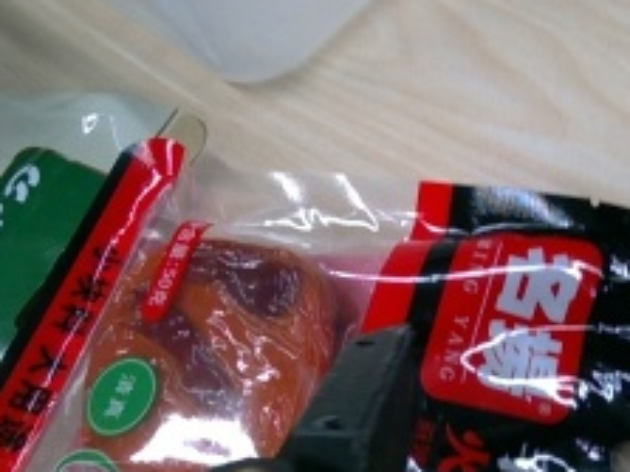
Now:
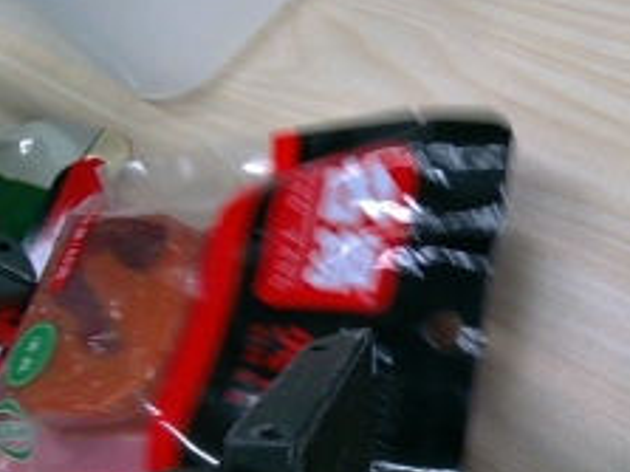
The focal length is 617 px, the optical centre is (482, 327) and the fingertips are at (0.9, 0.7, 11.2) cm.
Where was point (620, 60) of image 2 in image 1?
out of view
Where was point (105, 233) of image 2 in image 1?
[214, 258]
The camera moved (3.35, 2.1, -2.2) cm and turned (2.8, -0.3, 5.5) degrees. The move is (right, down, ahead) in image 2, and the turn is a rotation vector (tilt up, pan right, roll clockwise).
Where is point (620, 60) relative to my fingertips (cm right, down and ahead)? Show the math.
In image 1: out of view, so can't triangulate
Estimated depth ≈ 18.8 cm
Right of the camera = (x - centre x) * depth / focal length = (620 - 482) * 18.8 / 617 = 4.2 cm
Down from the camera = (y - centre y) * depth / focal length = (60 - 327) * 18.8 / 617 = -8.1 cm
From the fingertips = (right, down, depth) - fingertips = (4.2, -8.1, 18.8) - (0.9, 0.7, 11.2) = (3.3, -8.8, 7.6) cm
Between the fingers? no
